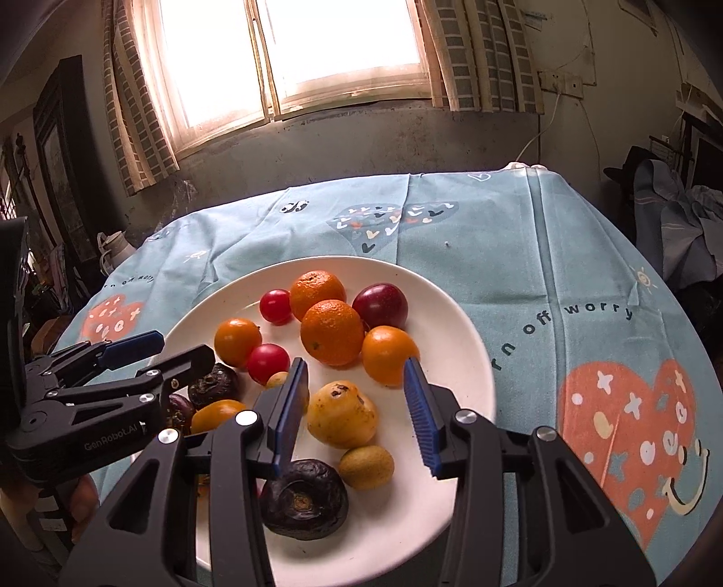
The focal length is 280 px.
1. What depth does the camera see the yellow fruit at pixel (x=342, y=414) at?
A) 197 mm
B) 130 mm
B) 130 mm
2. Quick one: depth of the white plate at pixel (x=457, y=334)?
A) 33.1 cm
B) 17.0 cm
B) 17.0 cm
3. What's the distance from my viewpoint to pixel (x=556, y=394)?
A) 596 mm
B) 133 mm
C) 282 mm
B) 133 mm
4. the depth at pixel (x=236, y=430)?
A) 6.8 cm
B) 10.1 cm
A) 6.8 cm
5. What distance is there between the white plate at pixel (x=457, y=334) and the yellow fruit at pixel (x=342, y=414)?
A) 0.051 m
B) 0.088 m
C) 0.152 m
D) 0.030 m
B) 0.088 m
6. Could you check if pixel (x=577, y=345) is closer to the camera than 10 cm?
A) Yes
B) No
B) No
